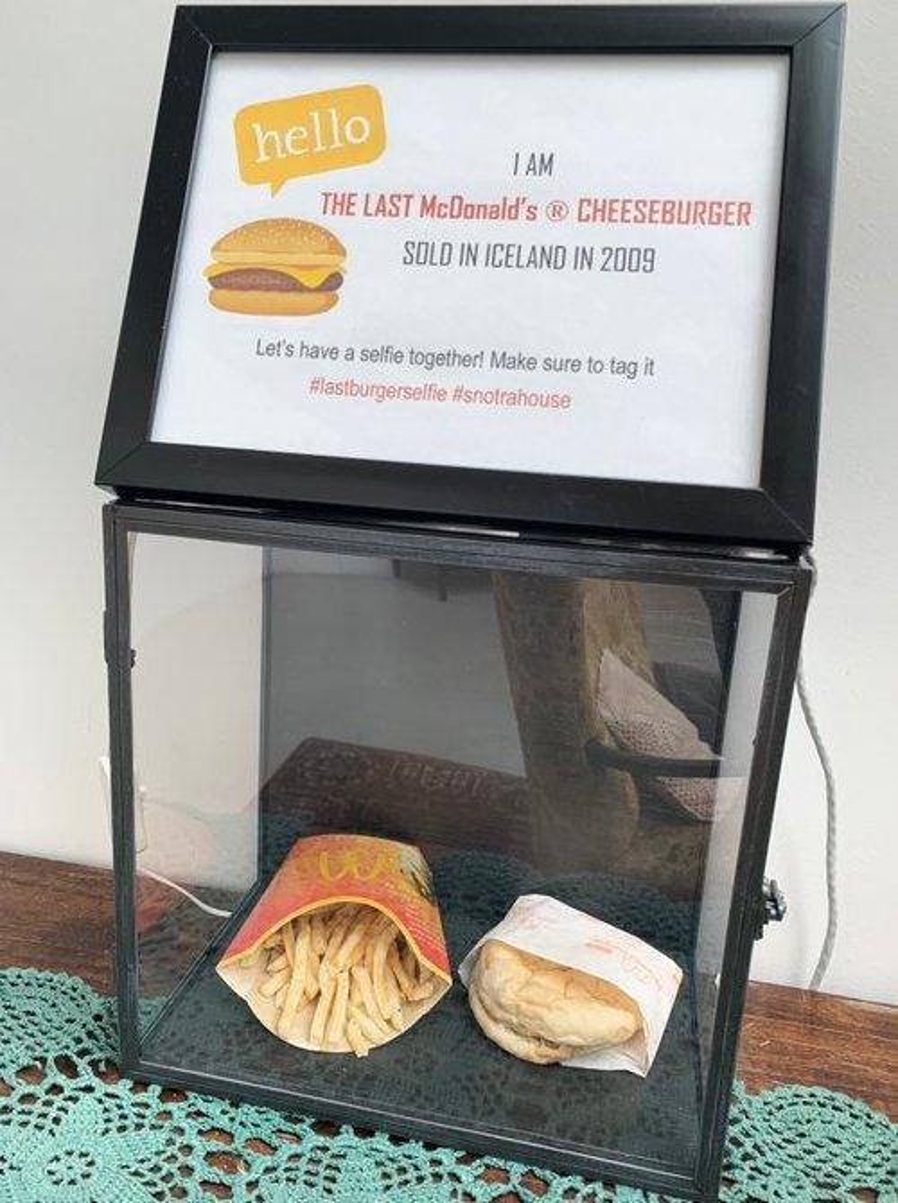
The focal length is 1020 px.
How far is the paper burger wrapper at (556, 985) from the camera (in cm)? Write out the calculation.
Endpoints: (470, 950), (662, 1037)
Actual size ≈ 14.2 cm
Size in the image = sqrt((662 - 470)^2 + (1037 - 950)^2) = 211 px
Depth = focal length * actual size / size in the image = 1020 * 14.2 / 211 = 68.6 cm
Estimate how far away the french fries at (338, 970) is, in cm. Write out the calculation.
Endpoints: (273, 1034), (396, 927)
Actual size ≈ 11.7 cm
Size in the image = sqrt((396 - 273)^2 + (1034 - 927)^2) = 163 px
Depth = focal length * actual size / size in the image = 1020 * 11.7 / 163 = 73.2 cm
